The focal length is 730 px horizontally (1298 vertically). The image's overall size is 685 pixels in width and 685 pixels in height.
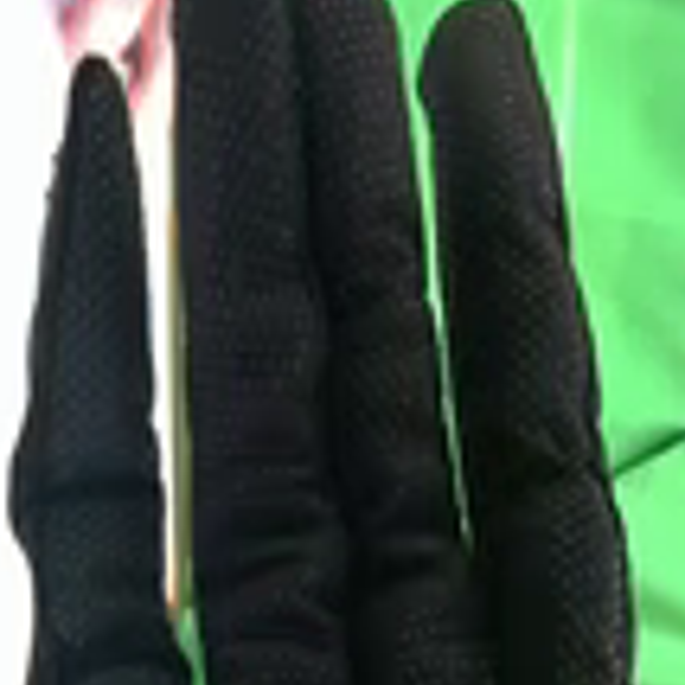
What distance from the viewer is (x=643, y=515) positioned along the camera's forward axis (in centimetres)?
135.4

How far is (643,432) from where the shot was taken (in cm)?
132.6

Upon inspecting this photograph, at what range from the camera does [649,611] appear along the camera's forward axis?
4.504 feet

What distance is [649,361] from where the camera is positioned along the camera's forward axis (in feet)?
4.337

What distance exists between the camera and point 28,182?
0.260 m

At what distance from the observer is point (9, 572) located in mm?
249
